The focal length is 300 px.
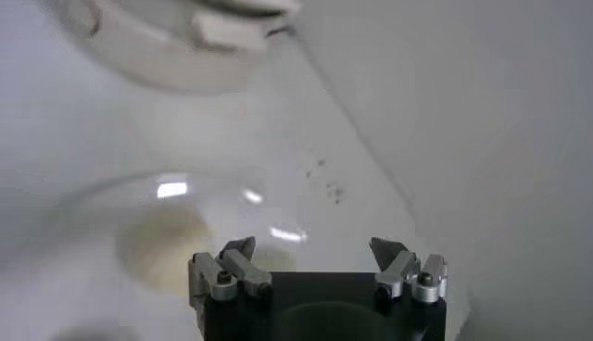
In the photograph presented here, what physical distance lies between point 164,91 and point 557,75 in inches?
19.88

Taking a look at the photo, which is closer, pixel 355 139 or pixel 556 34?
pixel 556 34

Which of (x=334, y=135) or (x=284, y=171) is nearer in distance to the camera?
(x=284, y=171)

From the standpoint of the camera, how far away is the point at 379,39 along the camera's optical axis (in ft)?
1.903

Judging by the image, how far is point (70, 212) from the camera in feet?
0.893

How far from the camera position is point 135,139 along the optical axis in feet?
1.099

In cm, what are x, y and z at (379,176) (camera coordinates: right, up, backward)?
(13.5, -0.8, -51.7)

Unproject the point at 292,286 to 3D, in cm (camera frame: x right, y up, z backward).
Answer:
(-0.4, -5.9, -15.5)

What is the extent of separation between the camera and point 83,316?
0.806 feet

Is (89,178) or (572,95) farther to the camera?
(572,95)

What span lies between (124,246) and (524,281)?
1.831ft

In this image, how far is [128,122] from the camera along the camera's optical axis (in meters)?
0.338

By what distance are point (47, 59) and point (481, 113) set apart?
572 millimetres

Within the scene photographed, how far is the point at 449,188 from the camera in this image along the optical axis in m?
0.533

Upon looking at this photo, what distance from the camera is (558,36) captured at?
38.4 cm

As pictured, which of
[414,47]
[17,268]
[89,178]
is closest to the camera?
[17,268]

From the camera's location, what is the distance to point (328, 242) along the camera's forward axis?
0.409m

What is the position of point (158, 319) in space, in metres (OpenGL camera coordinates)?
(-0.128, -0.134, -0.274)

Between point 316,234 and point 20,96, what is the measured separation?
35.2 cm

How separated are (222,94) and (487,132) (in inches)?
15.90

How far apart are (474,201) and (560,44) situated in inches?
9.68

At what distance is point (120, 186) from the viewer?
30.2 cm

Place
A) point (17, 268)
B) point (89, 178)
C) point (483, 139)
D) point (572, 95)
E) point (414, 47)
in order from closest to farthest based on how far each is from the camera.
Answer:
point (17, 268) < point (89, 178) < point (572, 95) < point (483, 139) < point (414, 47)
